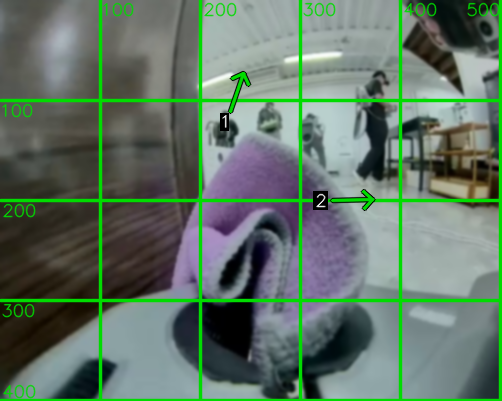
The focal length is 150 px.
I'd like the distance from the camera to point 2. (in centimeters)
~115 cm
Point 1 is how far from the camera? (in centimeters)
~338 cm
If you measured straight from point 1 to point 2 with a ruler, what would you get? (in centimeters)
~424 cm
